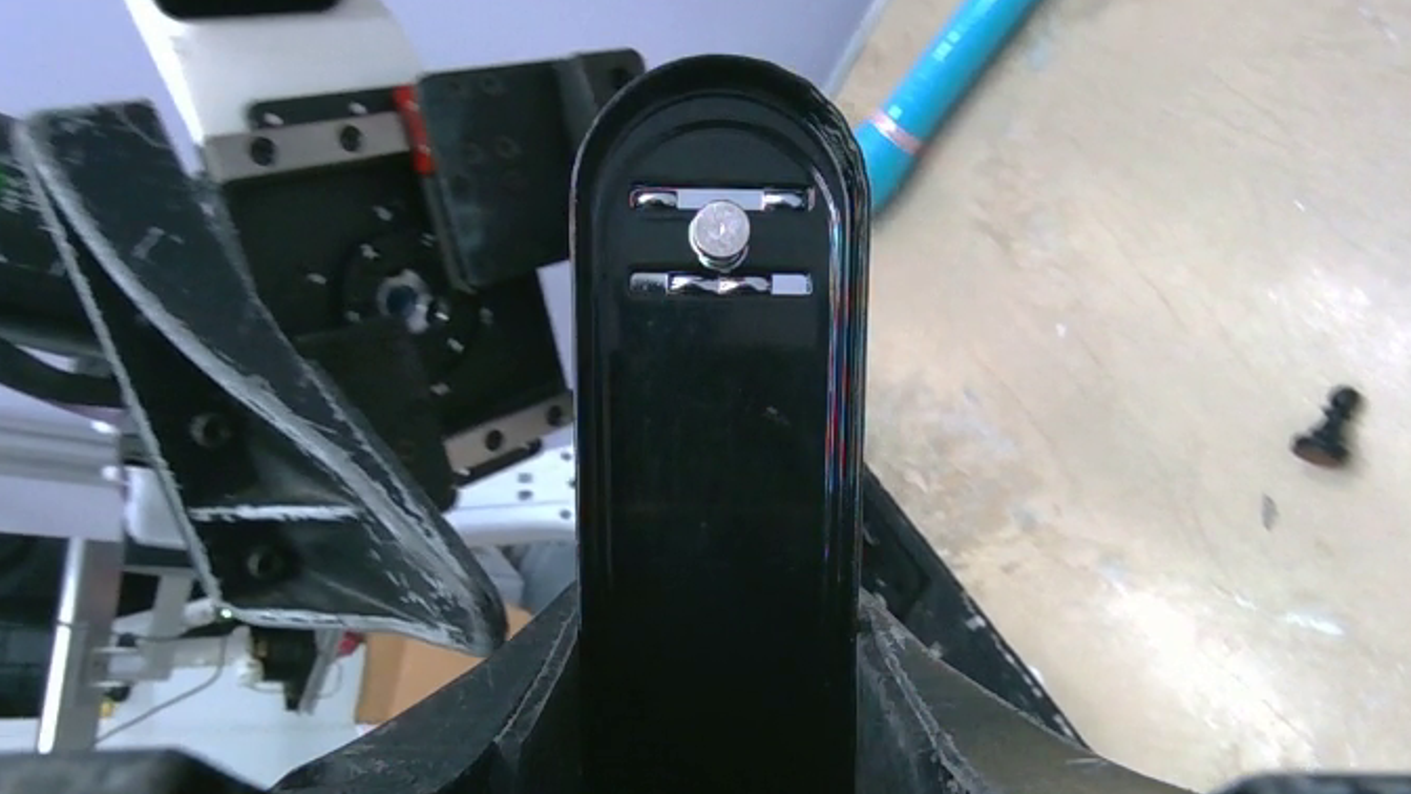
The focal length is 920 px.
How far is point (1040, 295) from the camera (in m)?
0.51
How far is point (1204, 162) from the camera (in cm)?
44.3
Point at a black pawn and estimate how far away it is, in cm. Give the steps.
Position in the image: (1321, 446)
Edges: (1317, 466), (1334, 390)
Size in the image = √((1334 − 1317)² + (466 − 390)²) = 78 px
Actual size ≈ 3.3 cm
Distance = focal length × actual size ÷ size in the image = 920 × 3.3 ÷ 78 = 38.9 cm
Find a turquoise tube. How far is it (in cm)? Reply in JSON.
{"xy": [893, 135], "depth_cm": 56.9}
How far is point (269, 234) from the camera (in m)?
0.20
